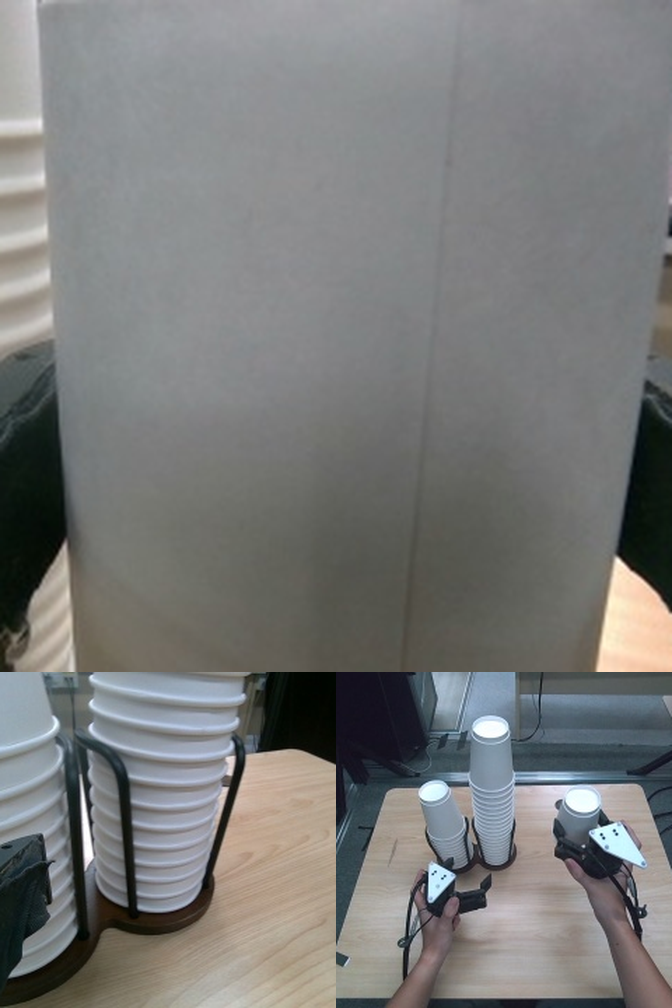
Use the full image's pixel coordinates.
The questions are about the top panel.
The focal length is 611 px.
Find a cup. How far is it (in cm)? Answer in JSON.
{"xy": [370, 323], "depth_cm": 5.0}
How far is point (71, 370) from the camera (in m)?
0.06
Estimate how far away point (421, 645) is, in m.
0.06
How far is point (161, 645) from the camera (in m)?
0.06
